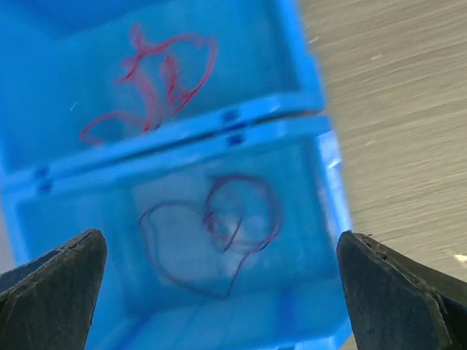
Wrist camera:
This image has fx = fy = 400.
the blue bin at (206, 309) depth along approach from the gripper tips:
6.1 cm
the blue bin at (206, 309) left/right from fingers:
2.1 cm to the left
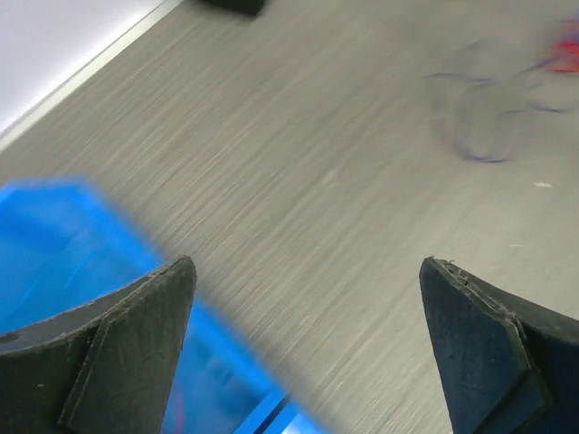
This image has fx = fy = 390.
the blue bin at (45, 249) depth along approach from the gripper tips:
16.2 cm
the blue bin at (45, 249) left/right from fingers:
29.3 cm to the left
